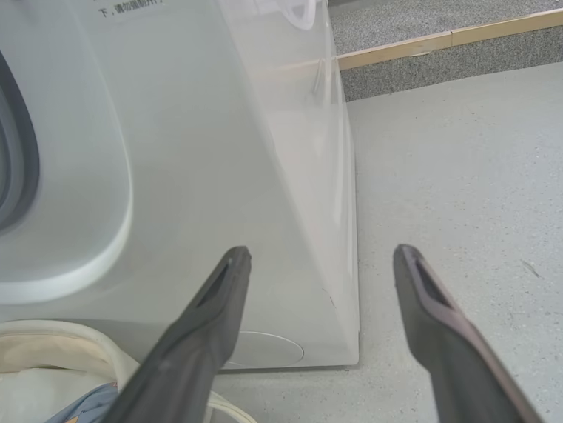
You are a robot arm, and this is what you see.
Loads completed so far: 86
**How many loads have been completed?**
86 loads

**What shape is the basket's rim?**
Rounded

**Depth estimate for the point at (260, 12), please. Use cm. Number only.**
20.3

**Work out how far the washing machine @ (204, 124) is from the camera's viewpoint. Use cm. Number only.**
19.3

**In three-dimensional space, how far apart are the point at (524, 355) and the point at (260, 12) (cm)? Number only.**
46.0

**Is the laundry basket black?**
No, it's cream-coloured.

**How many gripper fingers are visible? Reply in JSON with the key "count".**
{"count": 2}

